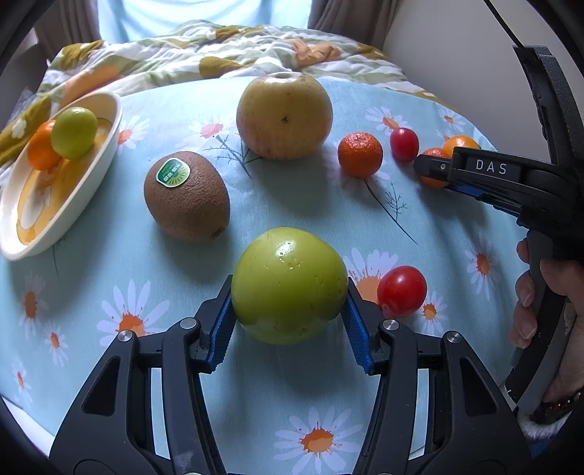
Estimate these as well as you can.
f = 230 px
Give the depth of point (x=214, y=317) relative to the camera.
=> 8.1 centimeters
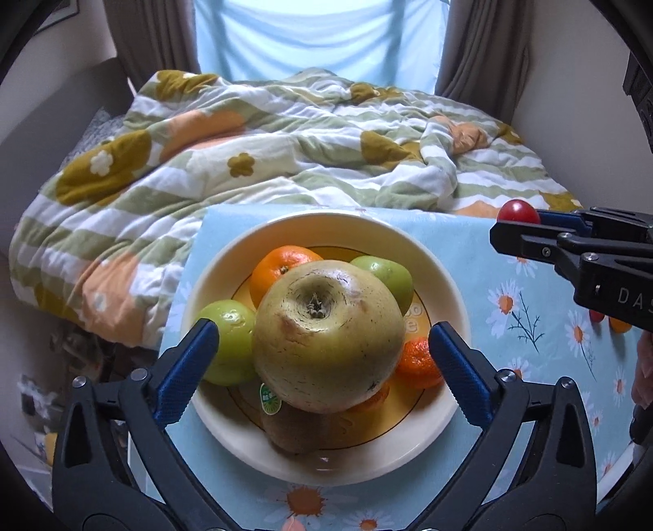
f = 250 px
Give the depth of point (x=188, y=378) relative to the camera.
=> 7.5 centimeters
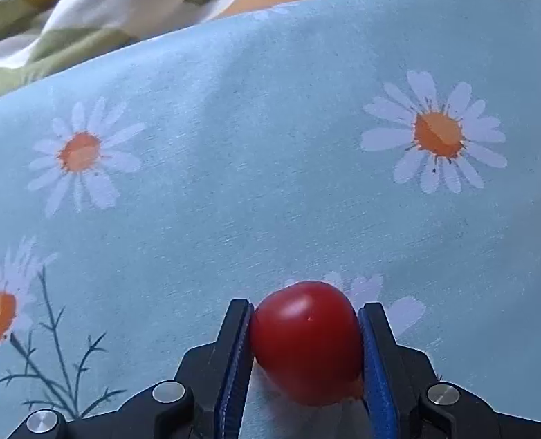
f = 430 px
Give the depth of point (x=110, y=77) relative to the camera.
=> 17.8 centimeters
